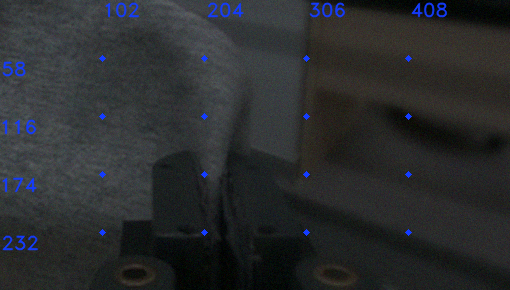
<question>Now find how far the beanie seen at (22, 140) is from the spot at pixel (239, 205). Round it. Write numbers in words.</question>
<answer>seven centimetres</answer>
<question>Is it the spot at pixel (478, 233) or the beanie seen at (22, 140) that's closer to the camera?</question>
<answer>the beanie seen at (22, 140)</answer>
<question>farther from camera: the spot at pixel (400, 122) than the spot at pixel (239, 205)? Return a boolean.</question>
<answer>true</answer>
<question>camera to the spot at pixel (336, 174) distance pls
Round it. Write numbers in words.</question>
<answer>one hundred sixty-three centimetres</answer>
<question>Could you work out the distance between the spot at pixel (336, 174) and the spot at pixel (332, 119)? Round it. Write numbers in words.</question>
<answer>eighteen centimetres</answer>
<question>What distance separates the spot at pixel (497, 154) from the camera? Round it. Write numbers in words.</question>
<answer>one hundred seventy-two centimetres</answer>
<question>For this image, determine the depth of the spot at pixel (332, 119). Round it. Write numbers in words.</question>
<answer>one hundred sixty-five centimetres</answer>
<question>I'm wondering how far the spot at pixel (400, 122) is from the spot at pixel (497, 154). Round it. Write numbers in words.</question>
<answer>thirty-one centimetres</answer>
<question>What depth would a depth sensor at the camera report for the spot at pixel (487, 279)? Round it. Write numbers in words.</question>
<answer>one hundred twenty-nine centimetres</answer>
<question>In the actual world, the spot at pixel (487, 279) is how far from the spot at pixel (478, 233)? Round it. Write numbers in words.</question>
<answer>sixteen centimetres</answer>
